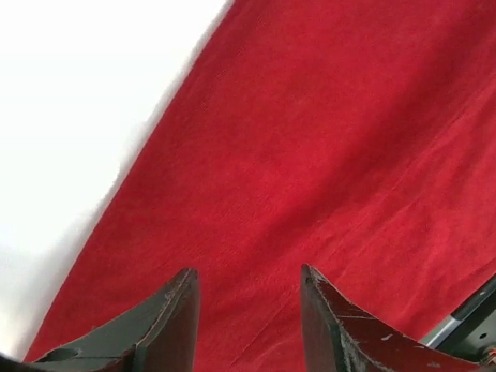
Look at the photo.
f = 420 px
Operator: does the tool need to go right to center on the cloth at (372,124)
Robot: Yes.
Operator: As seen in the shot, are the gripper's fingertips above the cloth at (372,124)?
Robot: No.
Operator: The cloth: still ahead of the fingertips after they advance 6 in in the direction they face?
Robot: No.
